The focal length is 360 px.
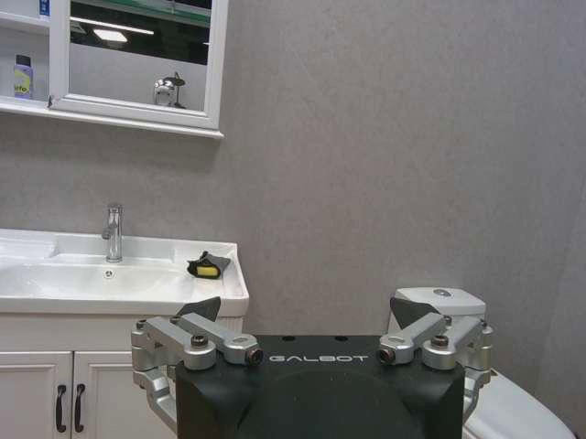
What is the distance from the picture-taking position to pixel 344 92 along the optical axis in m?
1.265

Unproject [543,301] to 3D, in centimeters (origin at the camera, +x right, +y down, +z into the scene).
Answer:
(119.7, 37.6, 164.9)

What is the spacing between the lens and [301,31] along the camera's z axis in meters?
1.192

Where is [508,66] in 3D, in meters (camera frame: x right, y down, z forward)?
(0.864, -0.610, 1.379)

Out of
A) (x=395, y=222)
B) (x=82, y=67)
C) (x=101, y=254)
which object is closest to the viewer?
(x=82, y=67)

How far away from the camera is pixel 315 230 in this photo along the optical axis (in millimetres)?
1343

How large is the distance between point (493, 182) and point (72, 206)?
5.215ft

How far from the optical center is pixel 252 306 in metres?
1.349

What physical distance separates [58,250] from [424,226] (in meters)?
1.325

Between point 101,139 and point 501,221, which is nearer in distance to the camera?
point 101,139

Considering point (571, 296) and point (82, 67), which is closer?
point (82, 67)

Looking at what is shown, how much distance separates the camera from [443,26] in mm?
1291

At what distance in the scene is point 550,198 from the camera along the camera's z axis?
1.539 m

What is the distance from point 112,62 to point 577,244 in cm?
197.8

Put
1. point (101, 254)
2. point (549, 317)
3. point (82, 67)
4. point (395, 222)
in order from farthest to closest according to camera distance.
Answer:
point (549, 317)
point (395, 222)
point (101, 254)
point (82, 67)

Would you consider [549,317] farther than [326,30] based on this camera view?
Yes

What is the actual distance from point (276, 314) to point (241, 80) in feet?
2.817

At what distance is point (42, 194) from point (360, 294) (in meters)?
1.179

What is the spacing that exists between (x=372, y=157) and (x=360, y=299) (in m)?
0.567

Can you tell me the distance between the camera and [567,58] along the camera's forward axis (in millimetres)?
1424

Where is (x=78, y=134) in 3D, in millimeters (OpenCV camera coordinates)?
(-659, -273, 1108)

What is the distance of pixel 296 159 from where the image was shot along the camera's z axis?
4.184 feet

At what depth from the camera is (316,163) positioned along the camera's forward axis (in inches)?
50.95
